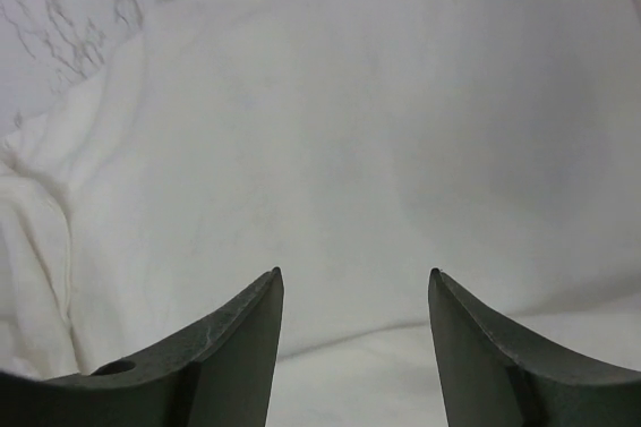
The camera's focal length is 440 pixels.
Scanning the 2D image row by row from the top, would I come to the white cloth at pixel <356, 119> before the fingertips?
yes
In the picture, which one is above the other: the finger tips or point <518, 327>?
the finger tips
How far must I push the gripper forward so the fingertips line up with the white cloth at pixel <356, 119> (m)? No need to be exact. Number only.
0.09
